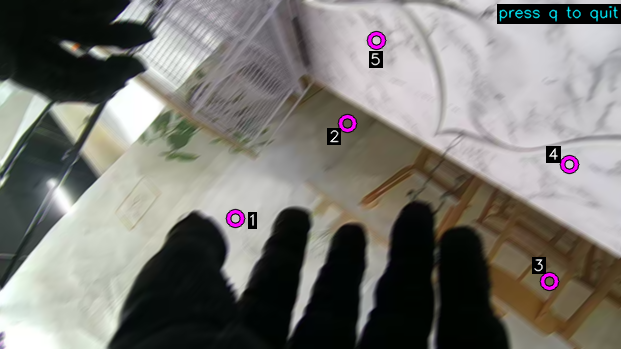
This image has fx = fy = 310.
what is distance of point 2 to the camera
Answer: 32.3 inches.
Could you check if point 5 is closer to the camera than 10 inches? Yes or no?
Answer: No.
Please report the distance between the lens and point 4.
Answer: 11.0 inches.
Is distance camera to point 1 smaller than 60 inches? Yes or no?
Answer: Yes.
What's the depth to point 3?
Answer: 22.8 inches.
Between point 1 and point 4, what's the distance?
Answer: 26.1 inches.
